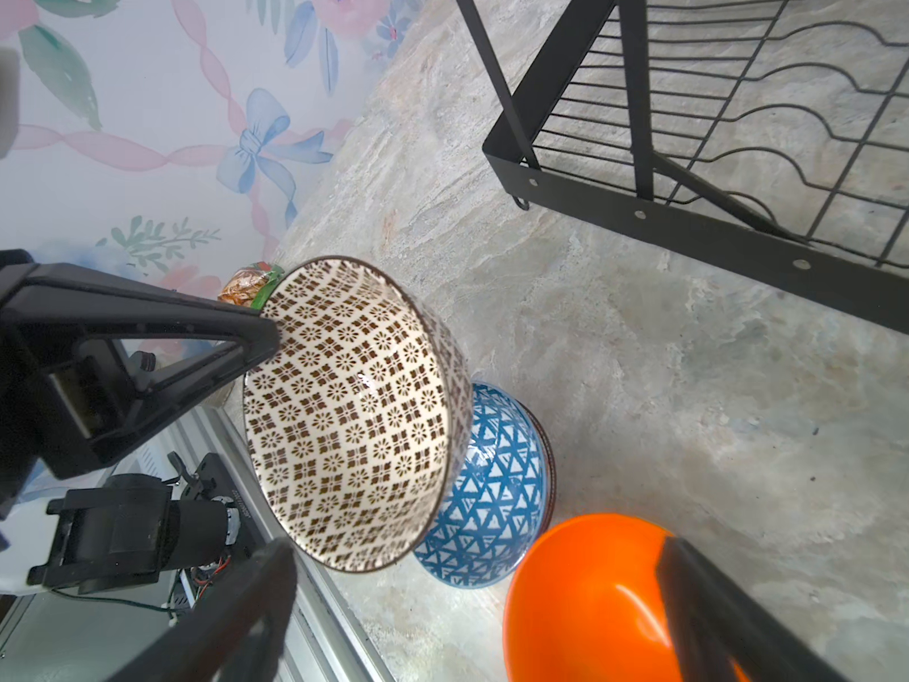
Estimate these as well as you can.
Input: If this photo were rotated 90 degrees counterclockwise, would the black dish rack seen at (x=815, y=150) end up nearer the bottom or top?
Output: top
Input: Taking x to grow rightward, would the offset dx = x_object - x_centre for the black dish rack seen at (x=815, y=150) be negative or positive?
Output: positive
